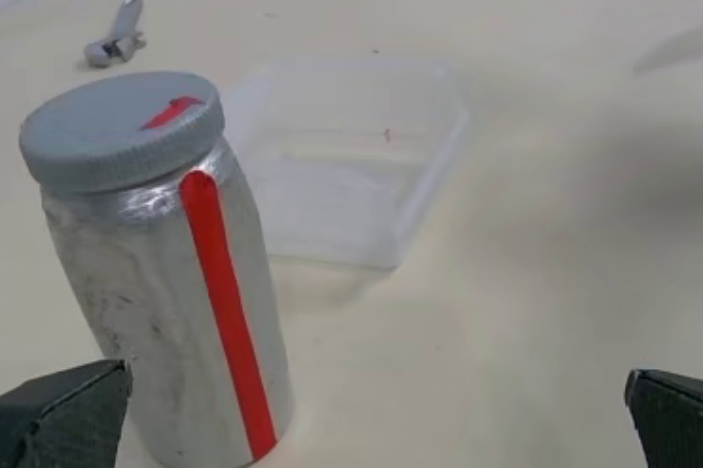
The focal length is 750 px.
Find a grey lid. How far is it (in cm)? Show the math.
Location: (122, 131)
Edges: (23, 153), (223, 110)
Size in the image = √((223 - 23)² + (153 - 110)²) = 205 px
Actual size ≈ 4.8 cm
Distance = focal length · actual size / size in the image = 750 · 4.8 / 205 = 17.6 cm
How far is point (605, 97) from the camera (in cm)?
39.4
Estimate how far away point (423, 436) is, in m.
0.235
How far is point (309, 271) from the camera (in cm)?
31.5
